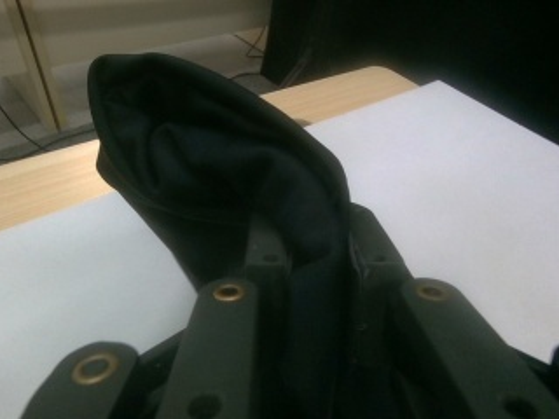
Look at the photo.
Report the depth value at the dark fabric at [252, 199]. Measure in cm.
11.0 cm
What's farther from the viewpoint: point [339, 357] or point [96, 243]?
Point [96, 243]
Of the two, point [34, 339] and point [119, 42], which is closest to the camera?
Point [34, 339]
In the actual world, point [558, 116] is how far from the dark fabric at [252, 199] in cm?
88.7 cm
